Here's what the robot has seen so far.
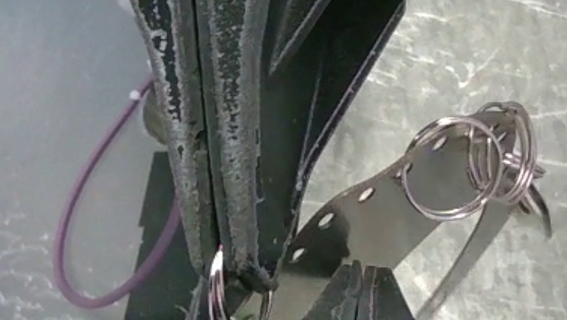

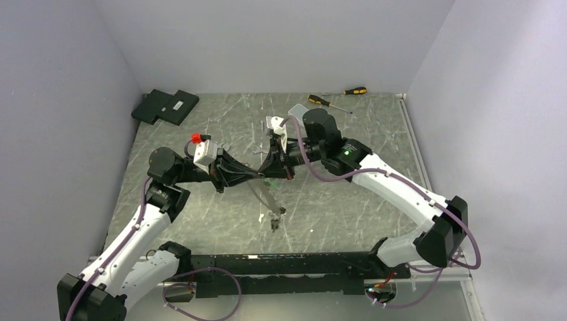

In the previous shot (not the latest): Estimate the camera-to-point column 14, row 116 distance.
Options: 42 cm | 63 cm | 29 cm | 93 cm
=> 63 cm
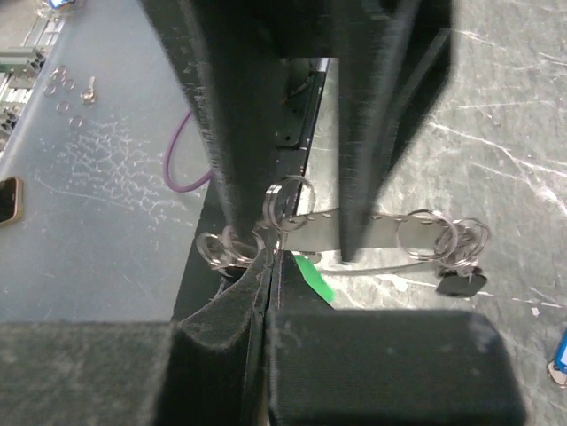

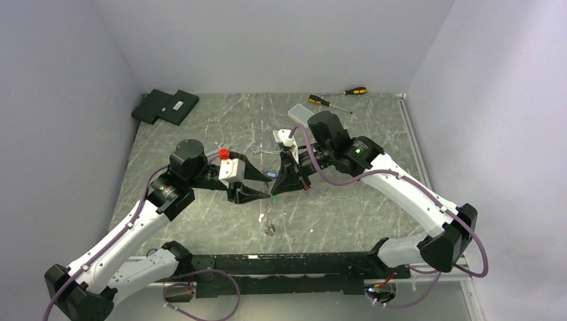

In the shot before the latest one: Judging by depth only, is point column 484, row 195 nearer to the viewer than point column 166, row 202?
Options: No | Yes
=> Yes
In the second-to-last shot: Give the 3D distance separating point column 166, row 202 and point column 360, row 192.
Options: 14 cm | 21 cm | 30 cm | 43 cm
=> 43 cm
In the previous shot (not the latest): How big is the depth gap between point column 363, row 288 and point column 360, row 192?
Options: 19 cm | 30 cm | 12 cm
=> 30 cm
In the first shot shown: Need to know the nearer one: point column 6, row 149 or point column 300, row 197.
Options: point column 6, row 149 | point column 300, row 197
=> point column 300, row 197
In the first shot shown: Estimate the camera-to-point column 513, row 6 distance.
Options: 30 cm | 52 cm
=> 52 cm
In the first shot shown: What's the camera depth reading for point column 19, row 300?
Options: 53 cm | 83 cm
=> 53 cm
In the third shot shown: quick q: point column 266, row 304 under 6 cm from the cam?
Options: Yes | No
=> No
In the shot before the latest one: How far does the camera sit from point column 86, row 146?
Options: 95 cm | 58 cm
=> 58 cm
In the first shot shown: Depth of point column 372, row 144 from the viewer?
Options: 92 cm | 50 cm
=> 50 cm
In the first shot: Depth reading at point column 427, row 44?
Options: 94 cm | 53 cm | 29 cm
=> 53 cm
